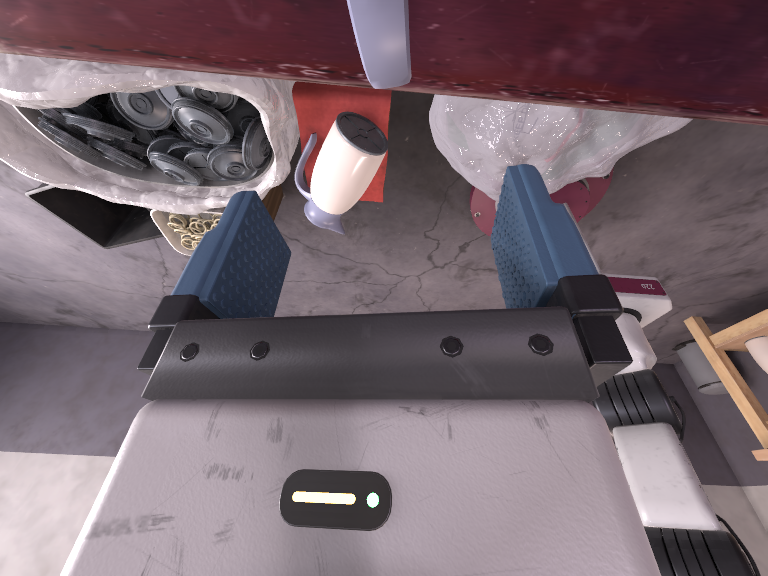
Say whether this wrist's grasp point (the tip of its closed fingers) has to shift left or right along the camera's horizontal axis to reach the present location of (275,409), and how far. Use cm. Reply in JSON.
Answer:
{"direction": "left", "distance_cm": 2.1}

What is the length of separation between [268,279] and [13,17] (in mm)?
556

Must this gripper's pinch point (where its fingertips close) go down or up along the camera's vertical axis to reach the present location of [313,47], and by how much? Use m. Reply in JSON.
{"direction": "up", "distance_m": 0.266}

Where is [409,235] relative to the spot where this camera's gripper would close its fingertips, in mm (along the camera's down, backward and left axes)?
(-246, -1448, -136)

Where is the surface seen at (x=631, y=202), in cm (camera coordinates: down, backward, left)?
(-38.9, -136.2, -112.7)

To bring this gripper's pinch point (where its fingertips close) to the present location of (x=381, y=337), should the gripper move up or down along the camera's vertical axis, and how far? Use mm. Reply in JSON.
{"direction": "down", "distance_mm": 42}

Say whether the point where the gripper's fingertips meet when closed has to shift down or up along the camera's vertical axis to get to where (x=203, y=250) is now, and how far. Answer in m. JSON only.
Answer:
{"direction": "down", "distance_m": 0.018}

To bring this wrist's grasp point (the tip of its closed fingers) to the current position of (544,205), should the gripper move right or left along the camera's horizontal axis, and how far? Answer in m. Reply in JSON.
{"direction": "right", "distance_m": 0.050}

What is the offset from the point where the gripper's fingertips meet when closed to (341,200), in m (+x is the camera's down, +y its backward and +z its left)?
(-0.185, -0.611, 0.104)

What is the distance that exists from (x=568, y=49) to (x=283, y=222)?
138.5 cm

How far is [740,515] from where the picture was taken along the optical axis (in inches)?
83.26

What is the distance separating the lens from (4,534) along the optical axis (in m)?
1.79

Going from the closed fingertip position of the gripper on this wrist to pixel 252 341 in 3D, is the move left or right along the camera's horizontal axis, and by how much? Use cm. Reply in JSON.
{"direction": "left", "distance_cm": 3.0}

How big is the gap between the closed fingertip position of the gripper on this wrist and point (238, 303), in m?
0.07

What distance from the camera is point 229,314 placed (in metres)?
0.10

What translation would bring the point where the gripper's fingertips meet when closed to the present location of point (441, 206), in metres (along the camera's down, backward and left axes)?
(-0.356, -1.289, -0.274)

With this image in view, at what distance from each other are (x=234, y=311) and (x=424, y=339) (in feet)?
0.23

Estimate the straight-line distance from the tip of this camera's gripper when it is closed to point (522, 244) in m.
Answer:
0.06

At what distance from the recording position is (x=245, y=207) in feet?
0.37

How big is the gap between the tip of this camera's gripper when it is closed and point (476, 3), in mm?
366
